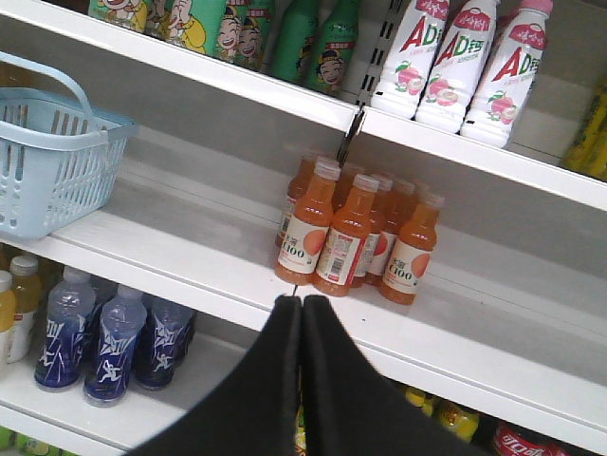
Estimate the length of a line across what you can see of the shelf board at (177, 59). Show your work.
True span ≈ 2.9 cm
Edges: (173, 72), (181, 49)
Span in the image = √((181 - 173)² + (72 - 49)²) = 24 px
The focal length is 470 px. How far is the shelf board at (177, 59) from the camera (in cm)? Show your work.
Depth = focal length × true span / span in the image = 470 × 2.9 / 24 = 56.8 cm
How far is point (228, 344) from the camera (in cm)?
104.6
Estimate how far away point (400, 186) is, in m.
0.829
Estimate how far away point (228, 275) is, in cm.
70.5
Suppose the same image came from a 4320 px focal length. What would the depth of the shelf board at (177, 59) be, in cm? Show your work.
Depth = focal length × true span / span in the image = 4320 × 2.9 / 24 = 522.0 cm
